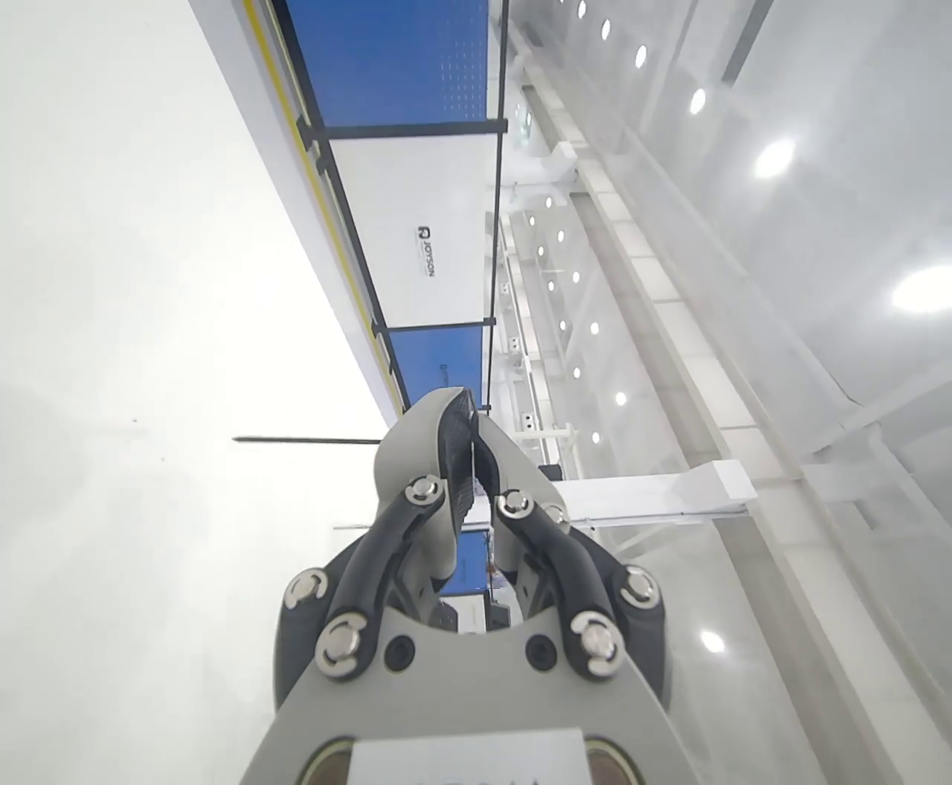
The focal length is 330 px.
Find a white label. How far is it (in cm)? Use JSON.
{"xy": [526, 756], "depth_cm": 5.0}
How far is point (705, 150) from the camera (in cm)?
388.5
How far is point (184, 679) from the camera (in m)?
0.21
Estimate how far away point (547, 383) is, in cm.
631.2
